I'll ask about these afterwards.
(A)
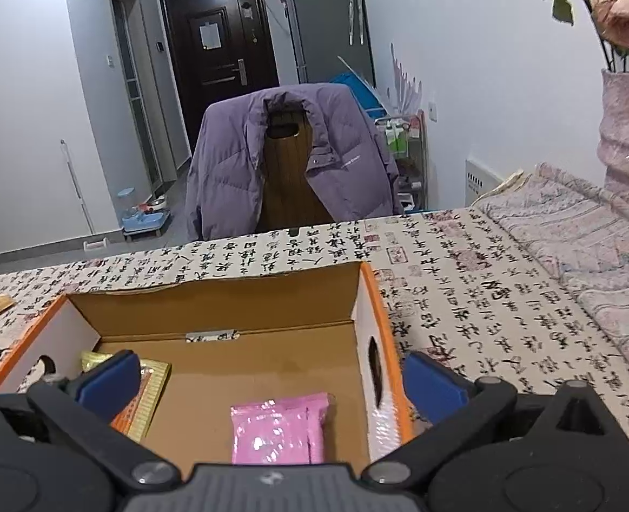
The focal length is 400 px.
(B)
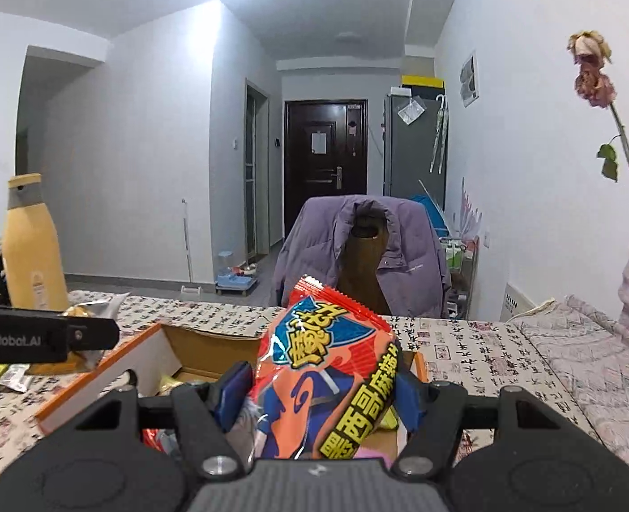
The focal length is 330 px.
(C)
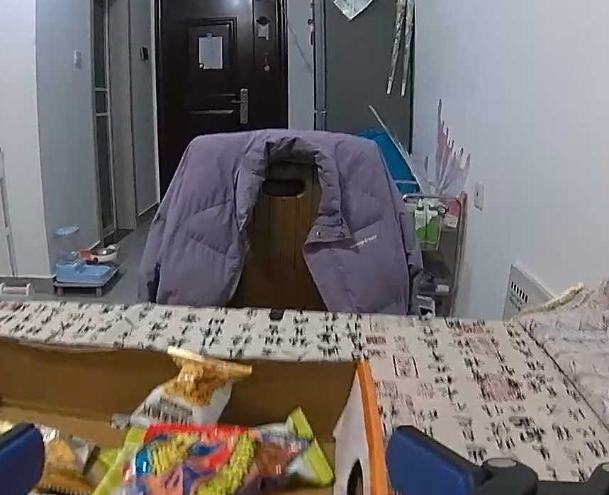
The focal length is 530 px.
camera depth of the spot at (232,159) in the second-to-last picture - 3.12 m
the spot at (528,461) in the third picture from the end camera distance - 0.05 m
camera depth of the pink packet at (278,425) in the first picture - 0.27 m
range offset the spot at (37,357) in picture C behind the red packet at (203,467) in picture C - 0.16 m
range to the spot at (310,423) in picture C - 0.38 m
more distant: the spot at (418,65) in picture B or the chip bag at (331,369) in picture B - the spot at (418,65) in picture B
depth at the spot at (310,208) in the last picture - 1.16 m
